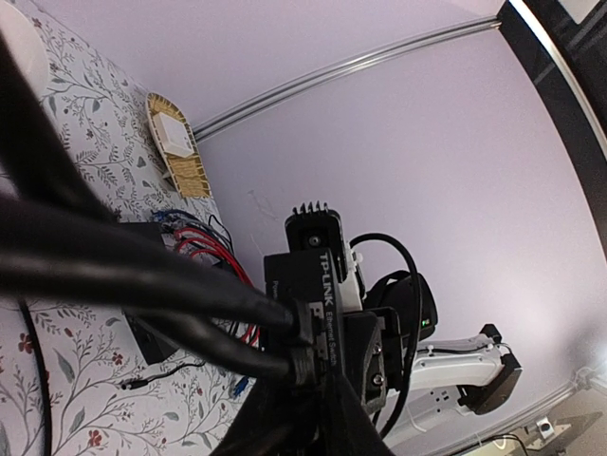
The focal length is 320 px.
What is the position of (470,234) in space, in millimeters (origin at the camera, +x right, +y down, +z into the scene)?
(413, 26, 711)

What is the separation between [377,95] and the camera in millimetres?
773

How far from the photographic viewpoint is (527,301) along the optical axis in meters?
0.667

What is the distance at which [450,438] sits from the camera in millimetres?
652

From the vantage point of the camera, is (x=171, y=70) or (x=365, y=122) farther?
(x=365, y=122)

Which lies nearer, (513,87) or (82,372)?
(82,372)

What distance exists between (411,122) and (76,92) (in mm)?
719

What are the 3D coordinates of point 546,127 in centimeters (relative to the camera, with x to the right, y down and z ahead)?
(68.6, -26.6, 69.5)

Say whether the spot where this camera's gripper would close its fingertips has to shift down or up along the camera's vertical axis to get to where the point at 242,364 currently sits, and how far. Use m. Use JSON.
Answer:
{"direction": "up", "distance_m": 0.025}

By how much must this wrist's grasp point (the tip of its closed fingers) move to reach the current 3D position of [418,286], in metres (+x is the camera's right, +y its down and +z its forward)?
(0.107, 0.005, 0.184)

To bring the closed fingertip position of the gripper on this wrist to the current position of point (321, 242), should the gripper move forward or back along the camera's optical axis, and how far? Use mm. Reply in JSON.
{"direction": "forward", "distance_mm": 110}

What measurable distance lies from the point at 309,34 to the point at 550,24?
202.3cm

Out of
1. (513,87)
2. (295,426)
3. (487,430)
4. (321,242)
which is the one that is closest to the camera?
(295,426)

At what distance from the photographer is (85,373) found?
220 mm

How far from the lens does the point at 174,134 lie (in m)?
0.546

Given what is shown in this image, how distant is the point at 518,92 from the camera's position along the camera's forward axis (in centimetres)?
71.6

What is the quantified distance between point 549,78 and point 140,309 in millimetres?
2686

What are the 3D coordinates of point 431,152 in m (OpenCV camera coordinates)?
(0.322, -0.175, 0.743)

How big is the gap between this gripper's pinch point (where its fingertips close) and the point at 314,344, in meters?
0.015

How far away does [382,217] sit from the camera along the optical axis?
2.447ft

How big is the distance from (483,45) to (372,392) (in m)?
0.970

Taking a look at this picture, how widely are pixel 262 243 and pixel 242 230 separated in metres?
0.061

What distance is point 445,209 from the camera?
726 mm

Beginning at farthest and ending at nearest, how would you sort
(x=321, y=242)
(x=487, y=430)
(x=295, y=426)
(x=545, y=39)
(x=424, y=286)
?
(x=545, y=39)
(x=487, y=430)
(x=424, y=286)
(x=321, y=242)
(x=295, y=426)

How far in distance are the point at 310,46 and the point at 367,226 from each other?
0.441m

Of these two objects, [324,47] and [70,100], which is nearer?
[70,100]

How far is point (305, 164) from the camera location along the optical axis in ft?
2.564
